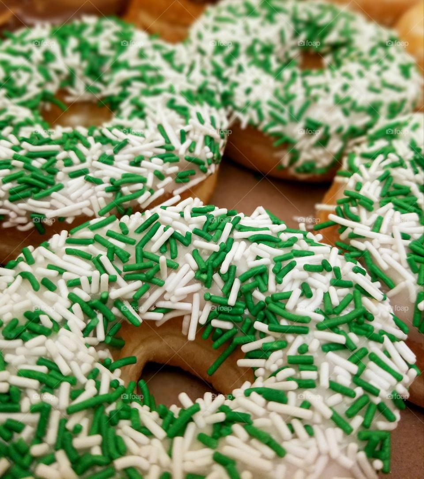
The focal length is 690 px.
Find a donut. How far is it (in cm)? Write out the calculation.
Position in the image: (384, 218)
Endpoints: (374, 130), (413, 400)
Apparent size = √((413 - 374)² + (400 - 130)²) = 273 px
Actual size ≈ 6.6 cm
Distance = focal length × actual size / apparent size = 690 × 6.6 / 273 = 16.7 cm
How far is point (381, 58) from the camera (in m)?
0.212
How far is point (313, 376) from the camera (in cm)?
13.8
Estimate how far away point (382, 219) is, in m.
0.162
